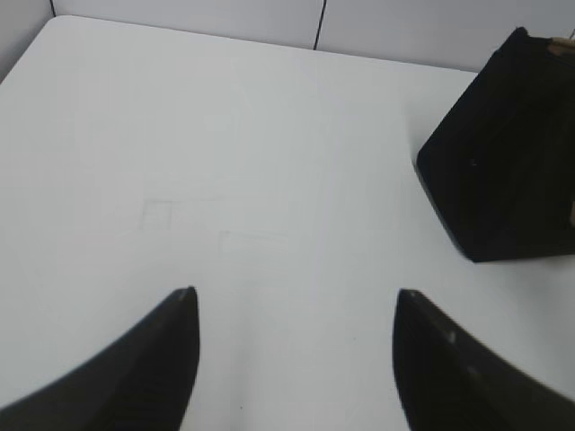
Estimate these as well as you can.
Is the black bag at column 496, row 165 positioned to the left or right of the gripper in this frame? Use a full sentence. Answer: Relative to the end effector, the black bag at column 496, row 165 falls on the right.
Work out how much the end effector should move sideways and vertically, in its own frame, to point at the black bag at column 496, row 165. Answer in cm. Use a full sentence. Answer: To line the gripper up with the black bag at column 496, row 165 in its own frame, it should move 19.1 cm to the right and 4.1 cm down.
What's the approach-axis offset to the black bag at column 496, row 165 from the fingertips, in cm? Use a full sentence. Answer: Moving straight along its axis, the tool tip reaches the level of the black bag at column 496, row 165 after 30.5 cm.
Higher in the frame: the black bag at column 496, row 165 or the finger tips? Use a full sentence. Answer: In the frame, the black bag at column 496, row 165 appears higher than the finger tips.
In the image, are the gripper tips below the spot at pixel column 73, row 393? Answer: No.
